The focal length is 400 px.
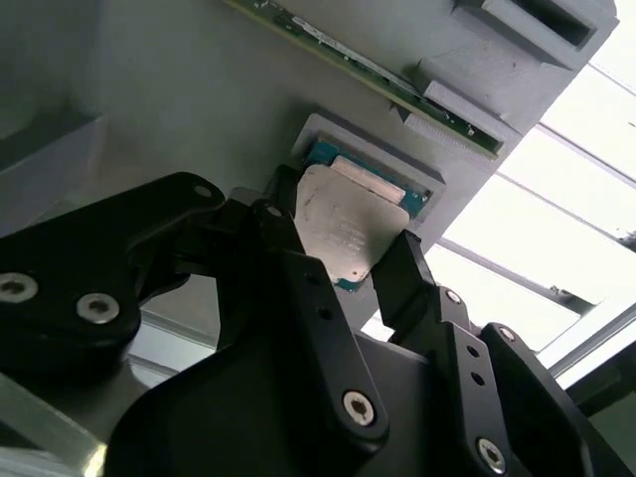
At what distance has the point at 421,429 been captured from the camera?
2.92 inches

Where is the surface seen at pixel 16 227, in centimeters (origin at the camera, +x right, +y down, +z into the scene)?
(-9.6, -0.3, 12.4)

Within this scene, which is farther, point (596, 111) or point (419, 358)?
point (596, 111)

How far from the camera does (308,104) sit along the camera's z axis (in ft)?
0.469

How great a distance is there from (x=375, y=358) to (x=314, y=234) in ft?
0.235

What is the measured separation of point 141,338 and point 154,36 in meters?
0.161

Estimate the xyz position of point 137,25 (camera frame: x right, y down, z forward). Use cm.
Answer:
(-6.0, -7.1, 13.1)

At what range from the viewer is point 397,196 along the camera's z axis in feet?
0.469

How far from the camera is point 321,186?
0.460 feet

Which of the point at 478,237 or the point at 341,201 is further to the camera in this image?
the point at 478,237

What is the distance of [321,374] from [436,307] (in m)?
0.061

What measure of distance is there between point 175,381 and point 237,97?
10.8 cm

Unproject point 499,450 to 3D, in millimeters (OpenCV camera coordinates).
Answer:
(32, 38, 69)

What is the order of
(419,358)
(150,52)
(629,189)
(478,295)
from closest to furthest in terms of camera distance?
(419,358) → (150,52) → (629,189) → (478,295)

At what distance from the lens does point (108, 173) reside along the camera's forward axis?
6.33 inches

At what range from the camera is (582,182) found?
0.161 m

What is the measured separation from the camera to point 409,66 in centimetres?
13.3

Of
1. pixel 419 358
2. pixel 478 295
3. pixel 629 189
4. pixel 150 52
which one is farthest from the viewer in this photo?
pixel 478 295

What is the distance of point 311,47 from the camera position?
106mm

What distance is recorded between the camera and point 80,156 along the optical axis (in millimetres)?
146

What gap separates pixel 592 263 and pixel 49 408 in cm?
20.9

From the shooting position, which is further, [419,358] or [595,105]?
[595,105]

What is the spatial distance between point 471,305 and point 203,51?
166 mm
